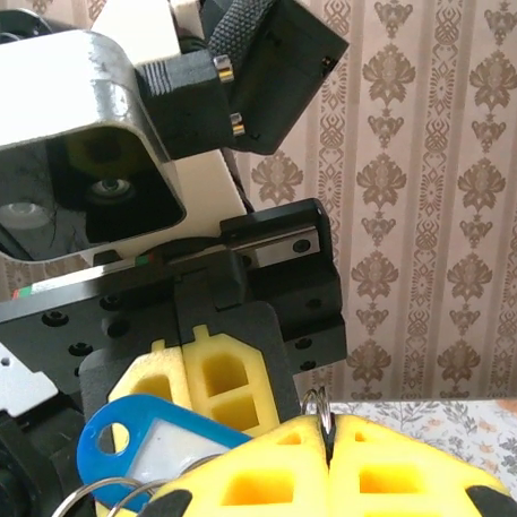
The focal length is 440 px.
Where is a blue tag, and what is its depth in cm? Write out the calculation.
Position in the image: (169, 437)
Edges: (79, 440), (247, 436)
Size in pixels = √((247 - 79)² + (440 - 436)²) = 168 px
Physical size ≈ 4.0 cm
Depth = focal length · physical size / size in pixels = 440 · 4.0 / 168 = 10.5 cm
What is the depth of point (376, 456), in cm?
7.2
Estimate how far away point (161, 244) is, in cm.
14.4
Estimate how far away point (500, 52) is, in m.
0.571
